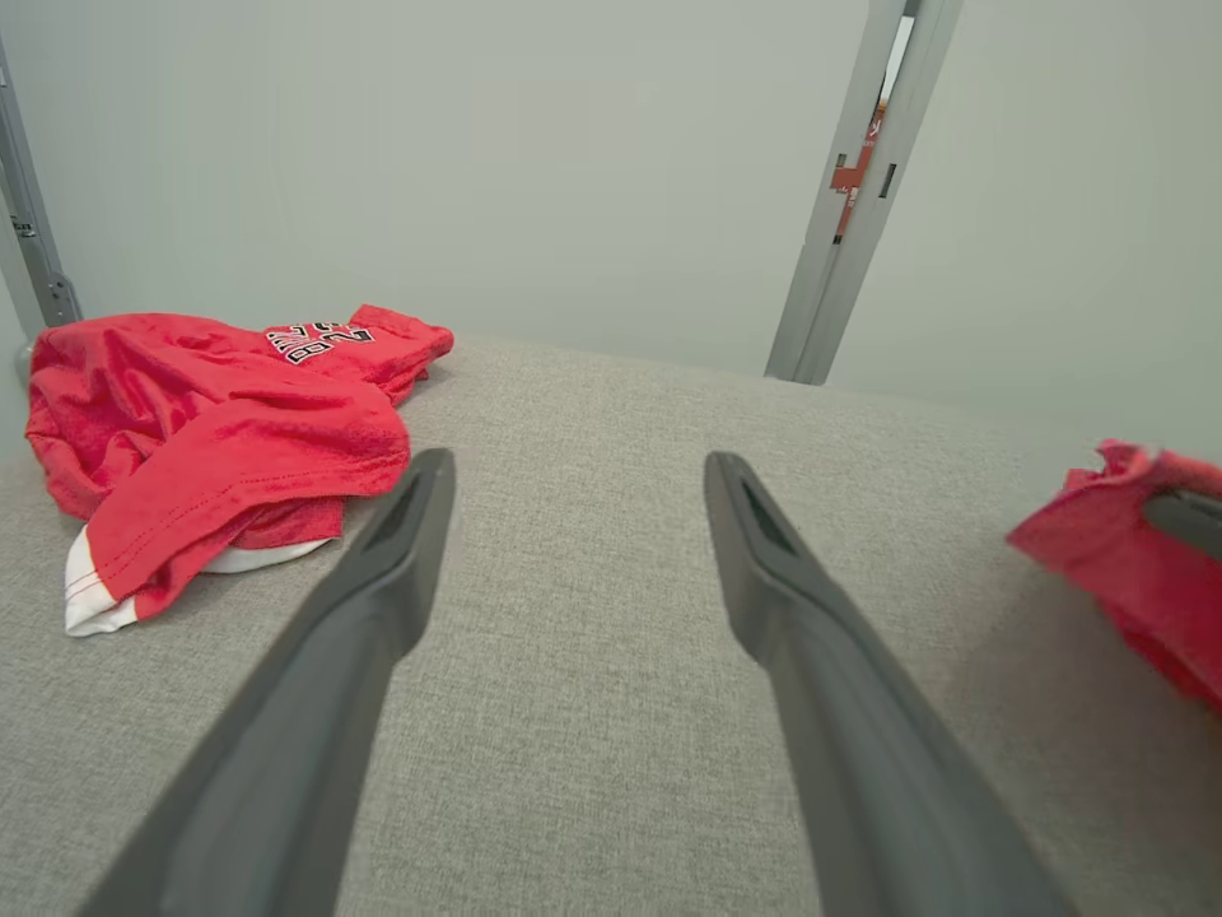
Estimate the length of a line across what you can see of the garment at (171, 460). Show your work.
Physical size ≈ 15.0 cm
Edge pixels: (47, 486), (396, 414)
Size in the image = √((396 - 47)² + (486 - 414)²) = 356 px
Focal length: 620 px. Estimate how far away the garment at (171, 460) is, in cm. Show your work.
Distance = focal length · physical size / size in the image = 620 · 15.0 / 356 = 26.1 cm
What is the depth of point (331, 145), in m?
0.709
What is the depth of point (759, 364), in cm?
76.8
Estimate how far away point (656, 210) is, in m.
0.693
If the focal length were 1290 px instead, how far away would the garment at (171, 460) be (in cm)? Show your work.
Distance = focal length · physical size / size in the image = 1290 · 15.0 / 356 = 54.4 cm
